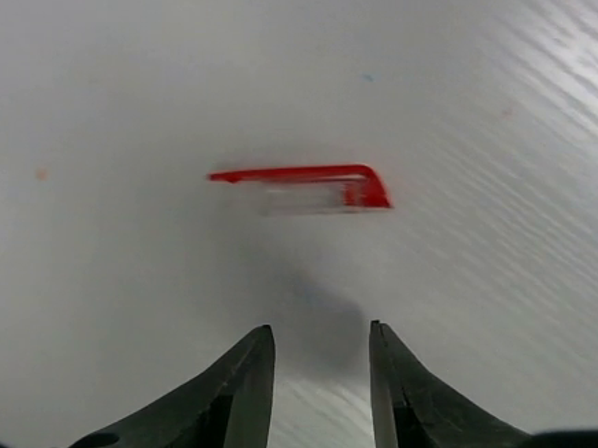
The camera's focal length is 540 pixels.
### What's the camera depth reading for the spot at pixel (587, 93)? Reply in plain English.
0.136 metres from the camera.

### What's the straight distance from the spot at pixel (465, 232) over to the spot at pixel (353, 96)? Reply in plain English.
Around 0.048 metres.

### the camera and the spot at pixel (353, 96) less than 0.06 metres apart?
No.

